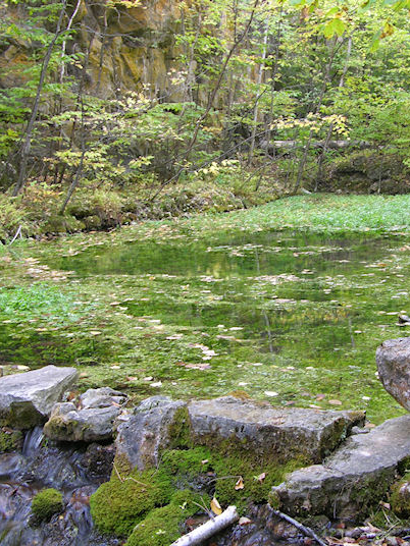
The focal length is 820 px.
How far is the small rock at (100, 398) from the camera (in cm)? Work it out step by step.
Endpoints: (78, 399), (126, 396)
Real size: about 24.5 cm
Size in pixels = sqrt((126 - 78)^2 + (399 - 396)^2) = 48 px
Distance from the camera = focal length * real size / size in pixels = 820 * 24.5 / 48 = 418.5 cm
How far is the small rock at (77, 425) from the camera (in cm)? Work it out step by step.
Endpoints: (47, 421), (116, 426)
Real size: about 29.8 cm
Size in pixels = sqrt((116 - 47)^2 + (426 - 421)^2) = 69 px
Distance from the camera = focal length * real size / size in pixels = 820 * 29.8 / 69 = 354.1 cm
